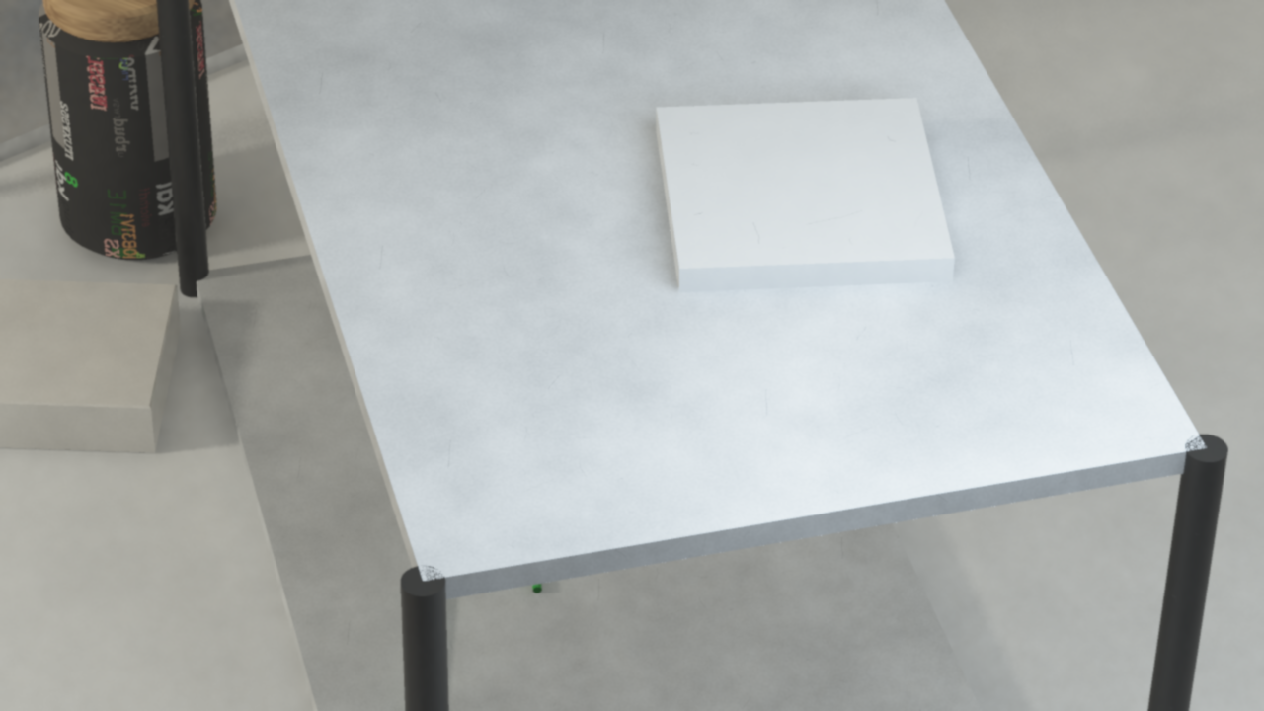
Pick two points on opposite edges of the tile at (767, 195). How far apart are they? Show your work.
Actual size ≈ 8.8 cm
Endpoints: (665, 199), (938, 189)
Size in pixels = √((938 - 665)² + (199 - 189)²) = 273 px
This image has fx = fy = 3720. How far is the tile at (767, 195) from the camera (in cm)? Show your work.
Depth = focal length · actual size / size in pixels = 3720 · 8.8 / 273 = 119.9 cm
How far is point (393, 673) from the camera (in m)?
1.396
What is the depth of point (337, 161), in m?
1.218
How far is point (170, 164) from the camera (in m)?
1.544
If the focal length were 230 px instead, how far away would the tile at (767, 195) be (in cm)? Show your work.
Depth = focal length · actual size / size in pixels = 230 · 8.8 / 273 = 7.4 cm
